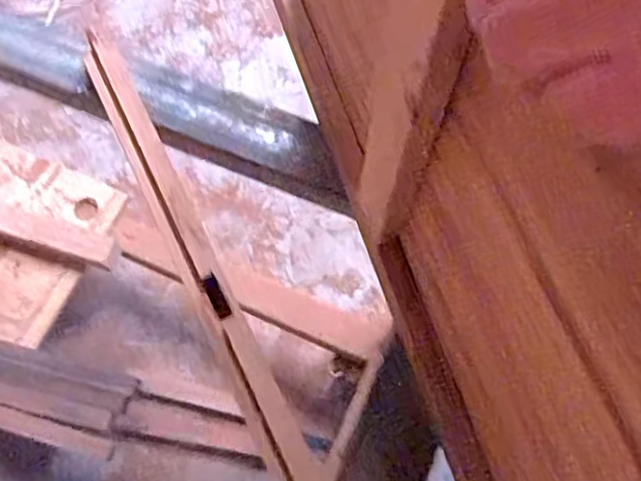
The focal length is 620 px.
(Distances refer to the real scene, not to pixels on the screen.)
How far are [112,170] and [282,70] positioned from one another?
43.3cm

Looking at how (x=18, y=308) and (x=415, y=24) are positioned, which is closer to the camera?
(x=415, y=24)

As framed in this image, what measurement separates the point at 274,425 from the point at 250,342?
0.172 meters

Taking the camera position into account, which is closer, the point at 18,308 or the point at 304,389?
the point at 18,308

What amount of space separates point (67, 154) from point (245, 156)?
85.1cm

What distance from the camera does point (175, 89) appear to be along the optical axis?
0.517 metres

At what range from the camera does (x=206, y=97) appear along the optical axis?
1.684 feet

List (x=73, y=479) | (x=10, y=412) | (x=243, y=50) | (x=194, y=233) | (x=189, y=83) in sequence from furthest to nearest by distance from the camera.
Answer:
1. (x=243, y=50)
2. (x=194, y=233)
3. (x=73, y=479)
4. (x=10, y=412)
5. (x=189, y=83)

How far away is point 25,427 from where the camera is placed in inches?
35.19

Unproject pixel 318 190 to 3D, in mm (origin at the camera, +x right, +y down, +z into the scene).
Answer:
(-2, -41, 503)

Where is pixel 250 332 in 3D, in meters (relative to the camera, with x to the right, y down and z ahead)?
(-0.141, 0.182, 1.228)

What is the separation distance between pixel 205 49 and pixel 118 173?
347 mm

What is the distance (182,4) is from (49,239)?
0.695 metres

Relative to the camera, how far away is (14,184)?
1.031m

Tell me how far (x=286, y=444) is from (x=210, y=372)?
0.610ft

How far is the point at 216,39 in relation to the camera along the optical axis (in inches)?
54.00

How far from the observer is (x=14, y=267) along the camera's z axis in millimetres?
984

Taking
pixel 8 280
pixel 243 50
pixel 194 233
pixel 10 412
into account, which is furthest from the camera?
pixel 243 50

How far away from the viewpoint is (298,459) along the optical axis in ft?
3.545

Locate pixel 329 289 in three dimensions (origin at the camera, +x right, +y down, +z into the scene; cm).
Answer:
(1.6, 9.3, 118.3)

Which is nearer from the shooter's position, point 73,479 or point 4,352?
point 4,352

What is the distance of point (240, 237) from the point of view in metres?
1.224

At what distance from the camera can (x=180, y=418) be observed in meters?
1.068
